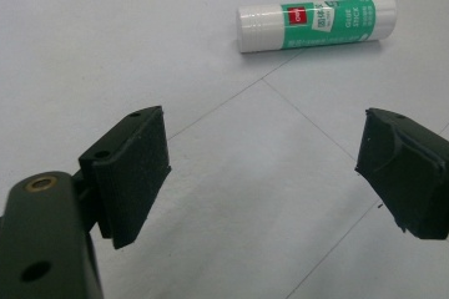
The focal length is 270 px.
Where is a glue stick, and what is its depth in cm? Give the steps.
Location: (308, 24)
Opposite edges: (237, 29), (395, 19)
Size in the image = √((395 - 237)² + (29 - 19)²) = 158 px
True size ≈ 9.5 cm
Depth = focal length · true size / size in the image = 270 · 9.5 / 158 = 16.2 cm
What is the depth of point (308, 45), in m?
0.168
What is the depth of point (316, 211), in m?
0.127
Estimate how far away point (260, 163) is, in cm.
13.8
